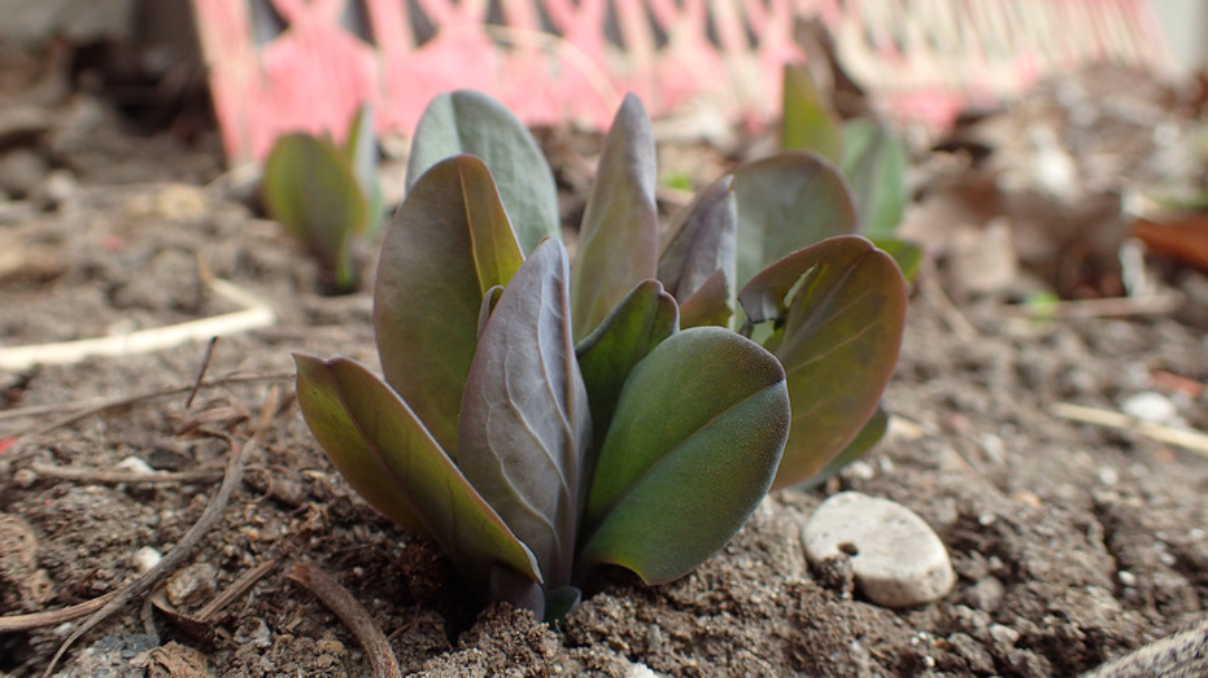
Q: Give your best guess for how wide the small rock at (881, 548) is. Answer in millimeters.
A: 18 mm
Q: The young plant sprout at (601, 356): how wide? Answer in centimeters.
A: Looks like 10.0 cm.
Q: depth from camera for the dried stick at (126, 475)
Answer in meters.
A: The dried stick at (126, 475) sits about 0.217 m away.
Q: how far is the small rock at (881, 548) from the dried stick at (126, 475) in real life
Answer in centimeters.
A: roughly 14.3 cm
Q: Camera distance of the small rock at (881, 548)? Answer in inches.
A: It's roughly 8.8 in from the lens.
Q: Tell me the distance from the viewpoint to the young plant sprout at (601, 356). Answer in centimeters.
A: I'd estimate 19.8 cm.
